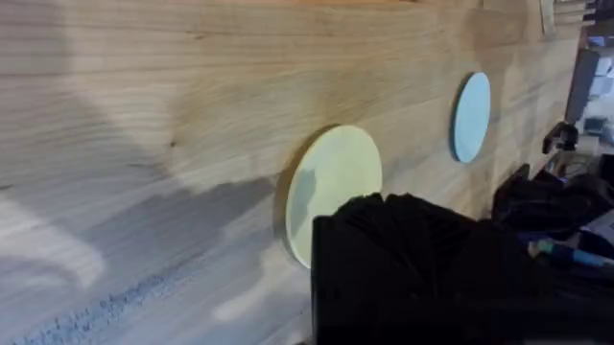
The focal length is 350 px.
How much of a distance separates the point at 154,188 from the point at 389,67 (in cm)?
22.2

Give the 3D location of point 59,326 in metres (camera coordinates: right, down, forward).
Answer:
(-0.105, 0.065, 0.151)

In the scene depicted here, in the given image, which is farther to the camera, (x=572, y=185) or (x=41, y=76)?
(x=572, y=185)

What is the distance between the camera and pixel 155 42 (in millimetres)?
160

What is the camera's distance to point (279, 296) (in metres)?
0.252

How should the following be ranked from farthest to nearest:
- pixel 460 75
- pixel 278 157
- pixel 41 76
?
pixel 460 75 > pixel 278 157 > pixel 41 76

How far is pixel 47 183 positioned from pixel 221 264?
100 mm

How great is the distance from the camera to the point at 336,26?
9.65 inches

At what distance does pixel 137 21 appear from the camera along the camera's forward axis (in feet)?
0.502

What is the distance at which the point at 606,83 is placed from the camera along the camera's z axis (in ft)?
6.804

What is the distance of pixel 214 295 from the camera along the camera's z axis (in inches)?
8.22

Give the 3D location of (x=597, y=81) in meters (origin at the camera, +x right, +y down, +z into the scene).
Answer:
(1.746, -0.561, 2.081)

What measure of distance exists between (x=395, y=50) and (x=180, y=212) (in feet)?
0.749

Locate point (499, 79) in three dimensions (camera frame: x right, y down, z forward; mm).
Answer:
(291, -144, 520)

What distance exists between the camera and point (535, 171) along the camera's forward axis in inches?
33.42

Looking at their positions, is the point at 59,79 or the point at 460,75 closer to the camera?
the point at 59,79

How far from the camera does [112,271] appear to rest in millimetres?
163

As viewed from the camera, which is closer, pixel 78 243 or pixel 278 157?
pixel 78 243

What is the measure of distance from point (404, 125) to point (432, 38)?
0.093 m

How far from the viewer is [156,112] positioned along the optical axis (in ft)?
0.542

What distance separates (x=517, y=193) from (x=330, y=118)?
0.541 m

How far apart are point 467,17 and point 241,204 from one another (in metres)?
0.356

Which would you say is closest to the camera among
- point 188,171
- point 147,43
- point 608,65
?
point 147,43
